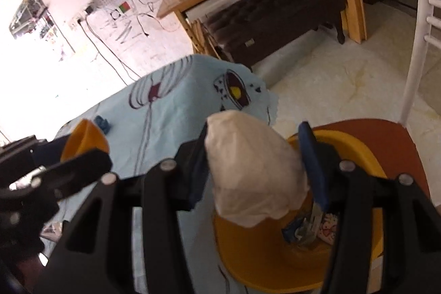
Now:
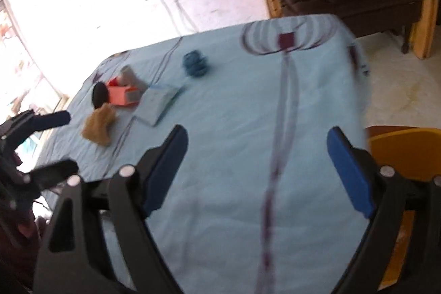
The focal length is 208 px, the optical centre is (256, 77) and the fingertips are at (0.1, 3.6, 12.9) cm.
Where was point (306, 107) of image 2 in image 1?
[150, 147]
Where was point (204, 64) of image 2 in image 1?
[104, 125]
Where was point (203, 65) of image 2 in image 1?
[104, 126]
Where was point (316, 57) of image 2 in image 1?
[166, 102]
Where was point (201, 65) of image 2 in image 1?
[102, 126]
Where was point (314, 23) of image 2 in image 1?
[175, 69]
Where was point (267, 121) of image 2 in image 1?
[131, 162]
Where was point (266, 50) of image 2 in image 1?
[140, 104]
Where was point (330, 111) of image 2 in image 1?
[163, 148]
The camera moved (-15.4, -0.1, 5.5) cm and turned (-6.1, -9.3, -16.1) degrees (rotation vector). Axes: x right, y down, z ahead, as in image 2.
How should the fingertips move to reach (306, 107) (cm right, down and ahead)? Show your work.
Same point in image 1: (150, 147)
Lens distortion: too large to triangulate
Depth by eye ≈ 19.1 cm
Right of the camera ≈ 4.7 cm
Down from the camera ≈ 2.9 cm
From the fingertips = (right, down, depth) − fingertips = (4.7, 2.9, 19.1) − (0.1, 3.6, 12.9) = (4.6, -0.7, 6.2) cm
If I closed now, would that point be between the fingertips? no
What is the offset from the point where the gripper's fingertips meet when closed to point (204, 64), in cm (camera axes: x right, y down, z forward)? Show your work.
Same point in image 1: (104, 125)
Lens distortion: too large to triangulate
Depth by eye ≈ 27.4 cm
Right of the camera ≈ -7.1 cm
Down from the camera ≈ -1.7 cm
From the fingertips = (right, down, depth) − fingertips = (-7.1, -1.7, 27.4) − (0.1, 3.6, 12.9) = (-7.2, -5.3, 14.5) cm
If I closed now, would that point be between the fingertips? no
